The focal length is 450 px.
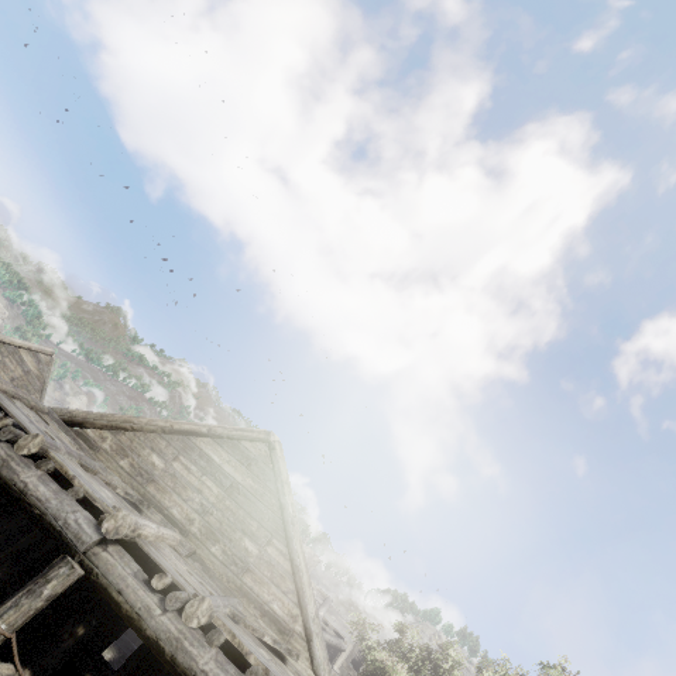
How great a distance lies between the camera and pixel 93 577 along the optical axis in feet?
22.6

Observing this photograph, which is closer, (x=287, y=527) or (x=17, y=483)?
(x=17, y=483)

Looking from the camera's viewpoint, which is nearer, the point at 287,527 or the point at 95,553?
the point at 95,553

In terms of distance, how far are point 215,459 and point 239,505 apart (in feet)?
4.31

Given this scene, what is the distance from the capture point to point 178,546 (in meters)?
9.08

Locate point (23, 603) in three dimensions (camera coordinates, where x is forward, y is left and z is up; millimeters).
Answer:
(6375, 4276, -3683)

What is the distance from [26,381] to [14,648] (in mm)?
23632

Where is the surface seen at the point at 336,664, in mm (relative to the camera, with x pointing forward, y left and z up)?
(24429, -2, -18594)

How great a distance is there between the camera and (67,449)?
8790mm

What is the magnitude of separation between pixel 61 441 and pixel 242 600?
485 cm

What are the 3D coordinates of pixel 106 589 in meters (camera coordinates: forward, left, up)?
(6.80, 3.40, -3.78)

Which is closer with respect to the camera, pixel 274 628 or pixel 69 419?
pixel 274 628

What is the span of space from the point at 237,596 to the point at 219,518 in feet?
5.46

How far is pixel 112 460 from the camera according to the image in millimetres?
10625

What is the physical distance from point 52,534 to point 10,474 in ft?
4.37

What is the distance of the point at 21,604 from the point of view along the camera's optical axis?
20.9 ft

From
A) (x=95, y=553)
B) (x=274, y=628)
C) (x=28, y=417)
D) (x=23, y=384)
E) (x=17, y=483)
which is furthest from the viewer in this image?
(x=23, y=384)

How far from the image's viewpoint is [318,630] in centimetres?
859

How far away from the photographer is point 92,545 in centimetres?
706

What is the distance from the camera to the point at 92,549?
7094mm

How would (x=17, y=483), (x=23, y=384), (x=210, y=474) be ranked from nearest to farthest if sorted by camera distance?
(x=17, y=483)
(x=210, y=474)
(x=23, y=384)

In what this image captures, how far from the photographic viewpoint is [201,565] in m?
9.12

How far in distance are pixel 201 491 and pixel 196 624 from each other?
388 centimetres
